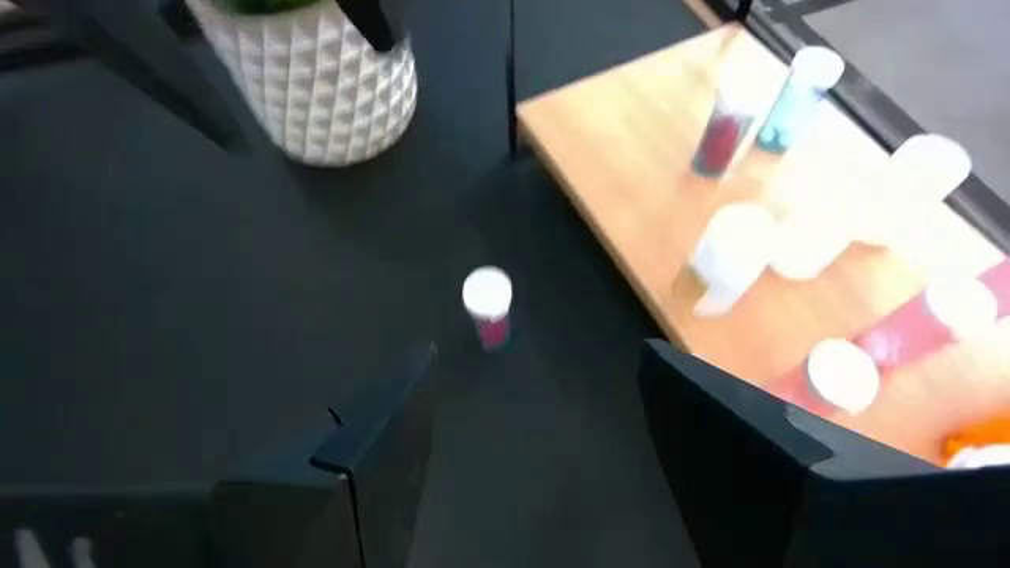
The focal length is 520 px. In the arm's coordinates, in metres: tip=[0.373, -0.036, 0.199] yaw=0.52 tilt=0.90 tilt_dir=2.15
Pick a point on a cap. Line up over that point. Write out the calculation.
Cap: pixel (843, 373)
Going straight down, the gripper lands at: (550, 508)
Error right in the picture: about 0.123 m
Error up in the picture: about 0.037 m
Picture right, in the arm's axes = (cos(yaw), sin(yaw)) = (cos(0.52), sin(0.52)) = (0.868, 0.497)
Picture up, in the arm's axes = (-sin(yaw), cos(yaw)) = (-0.497, 0.868)
Move = error right * picture right + error up * picture up = 0.123 * (0.868, 0.497) + 0.037 * (-0.497, 0.868) = (0.088, 0.093) m
New position = tip + move = (0.373, -0.036) + (0.088, 0.093) = (0.461, 0.057) m
Length of the move = sqrt(0.088^2 + 0.093^2) = 0.128 m
Lined up already (within 0.02 m)? 0.128 >= 0.02, so no
